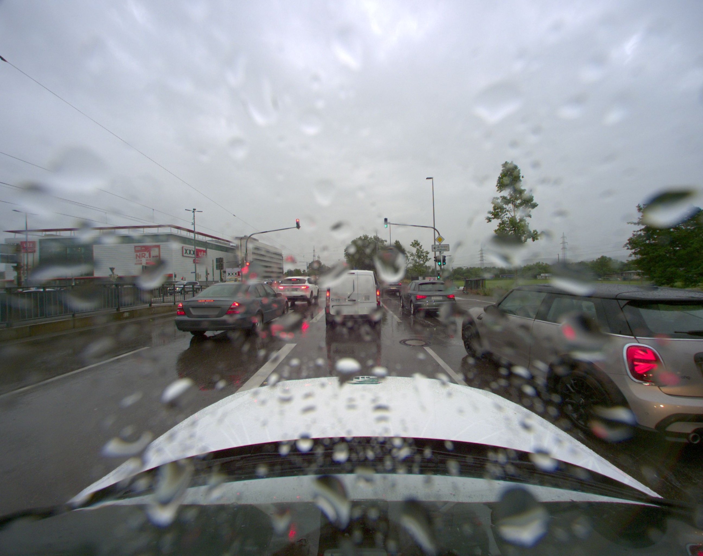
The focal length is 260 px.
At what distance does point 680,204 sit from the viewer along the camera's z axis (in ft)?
95.8

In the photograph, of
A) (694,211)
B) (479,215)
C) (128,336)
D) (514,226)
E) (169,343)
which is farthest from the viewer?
(694,211)

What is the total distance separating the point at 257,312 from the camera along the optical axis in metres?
6.65

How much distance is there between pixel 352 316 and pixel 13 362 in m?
8.25

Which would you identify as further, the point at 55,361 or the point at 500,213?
the point at 500,213

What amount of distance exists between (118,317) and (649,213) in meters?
46.7

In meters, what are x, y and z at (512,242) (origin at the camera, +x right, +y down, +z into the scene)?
(9.73, -2.11, 16.41)

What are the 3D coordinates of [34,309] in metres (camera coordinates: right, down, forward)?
(-8.42, 0.86, 6.88)

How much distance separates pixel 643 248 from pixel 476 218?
2417cm

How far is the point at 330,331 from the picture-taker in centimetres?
761

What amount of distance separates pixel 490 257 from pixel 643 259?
23.9 metres

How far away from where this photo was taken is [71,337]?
7059 millimetres

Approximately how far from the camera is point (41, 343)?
6.47 metres

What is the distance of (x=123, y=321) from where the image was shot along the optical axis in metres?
9.03

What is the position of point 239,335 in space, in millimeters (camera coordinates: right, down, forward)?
(-2768, 1392, 6232)

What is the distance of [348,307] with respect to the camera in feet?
25.4

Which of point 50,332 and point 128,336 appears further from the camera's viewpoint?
point 128,336

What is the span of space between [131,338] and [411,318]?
10305mm

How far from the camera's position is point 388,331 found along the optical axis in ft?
24.9

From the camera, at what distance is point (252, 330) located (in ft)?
22.0

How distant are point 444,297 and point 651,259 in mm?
36982

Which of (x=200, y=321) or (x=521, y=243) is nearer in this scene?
(x=200, y=321)

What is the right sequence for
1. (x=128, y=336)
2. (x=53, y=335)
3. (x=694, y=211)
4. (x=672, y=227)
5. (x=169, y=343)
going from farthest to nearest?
(x=672, y=227)
(x=694, y=211)
(x=128, y=336)
(x=53, y=335)
(x=169, y=343)
